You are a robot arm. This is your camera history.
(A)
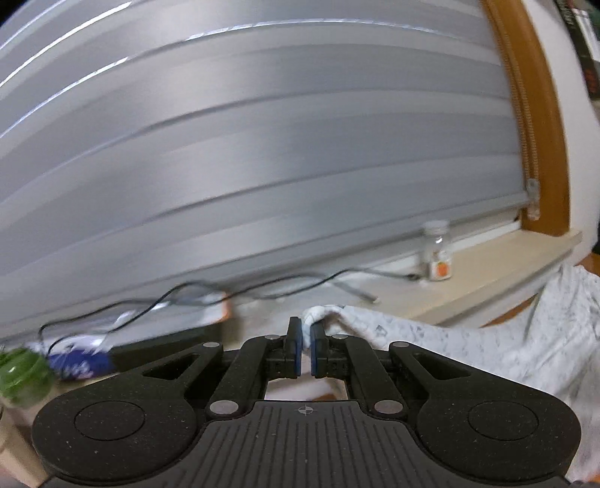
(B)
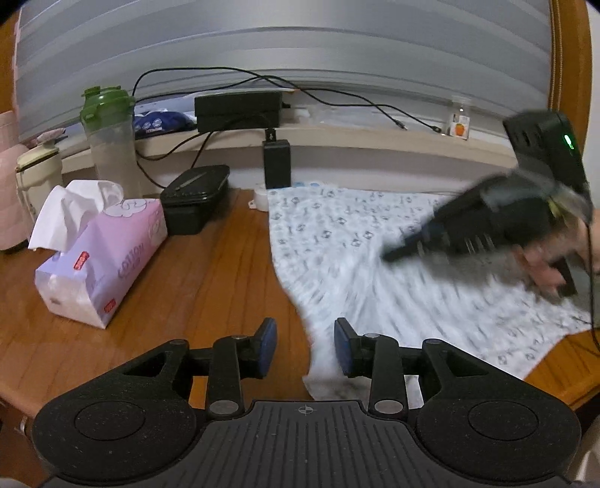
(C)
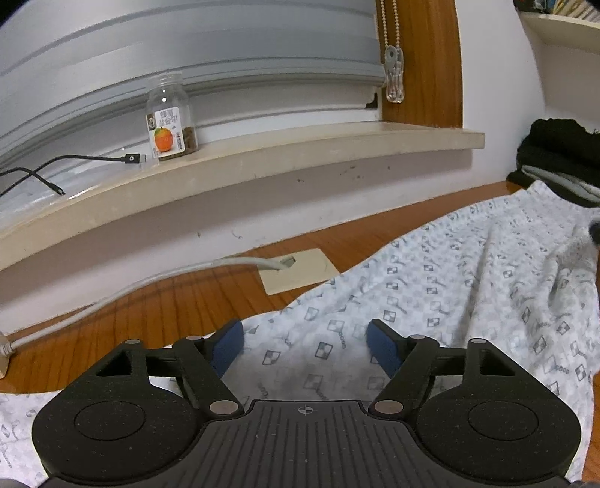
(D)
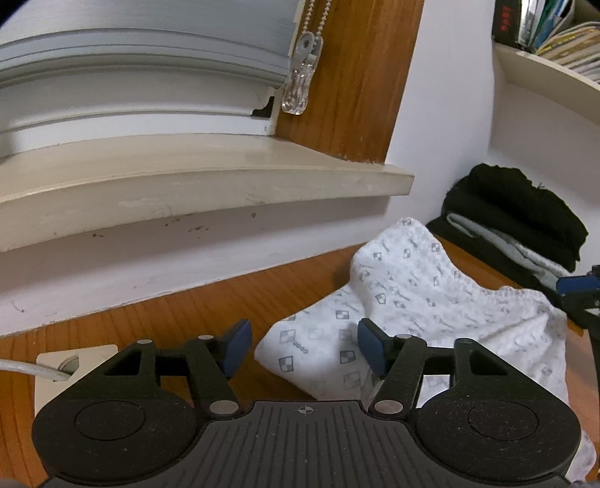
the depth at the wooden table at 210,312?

roughly 0.205 meters

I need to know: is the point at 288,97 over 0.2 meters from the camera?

yep

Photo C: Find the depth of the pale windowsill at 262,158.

roughly 0.224 meters

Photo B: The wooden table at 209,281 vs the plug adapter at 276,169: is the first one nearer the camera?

yep

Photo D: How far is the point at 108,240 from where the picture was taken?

roughly 0.154 meters

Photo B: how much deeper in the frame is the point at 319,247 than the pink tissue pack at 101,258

roughly 0.093 meters

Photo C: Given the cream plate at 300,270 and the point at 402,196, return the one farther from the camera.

the point at 402,196

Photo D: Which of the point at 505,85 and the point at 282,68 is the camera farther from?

the point at 505,85

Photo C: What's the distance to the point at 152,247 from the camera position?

roughly 0.248 meters

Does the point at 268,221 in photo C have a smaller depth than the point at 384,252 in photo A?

yep

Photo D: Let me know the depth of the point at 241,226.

roughly 0.229 meters

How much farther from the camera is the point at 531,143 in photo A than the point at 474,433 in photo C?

0.376 meters

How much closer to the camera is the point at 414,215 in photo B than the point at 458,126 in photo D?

0.057 meters

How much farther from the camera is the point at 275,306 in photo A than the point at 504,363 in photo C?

0.307 meters

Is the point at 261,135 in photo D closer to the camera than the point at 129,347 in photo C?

nope

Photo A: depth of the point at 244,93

roughly 0.316 meters

